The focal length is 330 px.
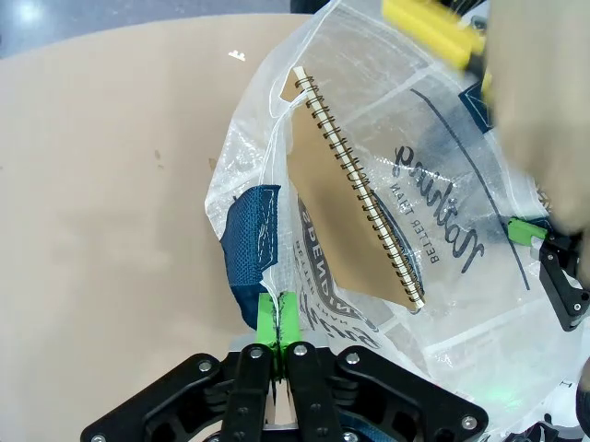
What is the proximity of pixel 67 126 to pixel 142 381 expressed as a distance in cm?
28.6

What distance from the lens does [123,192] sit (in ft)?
1.02

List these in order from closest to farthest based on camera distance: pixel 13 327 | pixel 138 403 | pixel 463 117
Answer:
pixel 138 403 < pixel 463 117 < pixel 13 327

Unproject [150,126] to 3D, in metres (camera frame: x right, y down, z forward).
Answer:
(-0.154, -0.106, 0.324)

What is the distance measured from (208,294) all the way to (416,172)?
23.6cm

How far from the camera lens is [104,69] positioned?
30.7 centimetres

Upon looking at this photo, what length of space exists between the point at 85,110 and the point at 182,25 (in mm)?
153

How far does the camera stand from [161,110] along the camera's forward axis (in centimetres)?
32.8

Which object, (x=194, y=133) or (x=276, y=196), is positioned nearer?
(x=276, y=196)

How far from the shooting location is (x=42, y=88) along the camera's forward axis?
11.06 inches

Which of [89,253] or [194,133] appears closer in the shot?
[89,253]

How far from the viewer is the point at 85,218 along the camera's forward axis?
0.973ft

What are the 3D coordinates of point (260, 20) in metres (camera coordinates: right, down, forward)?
(-0.044, -0.262, 0.371)

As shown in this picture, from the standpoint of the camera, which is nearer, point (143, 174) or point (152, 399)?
point (152, 399)

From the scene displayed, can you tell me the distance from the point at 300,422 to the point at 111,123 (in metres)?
0.35

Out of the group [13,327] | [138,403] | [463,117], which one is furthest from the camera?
[13,327]

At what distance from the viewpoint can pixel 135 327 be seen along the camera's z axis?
30.7 cm

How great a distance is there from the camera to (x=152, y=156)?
32.3 cm

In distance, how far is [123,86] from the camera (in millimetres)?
314

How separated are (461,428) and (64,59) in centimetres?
45.6

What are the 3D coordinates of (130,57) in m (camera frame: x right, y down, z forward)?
(-0.188, -0.193, 0.317)

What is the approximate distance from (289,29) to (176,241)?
0.980 ft

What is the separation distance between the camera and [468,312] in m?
0.29
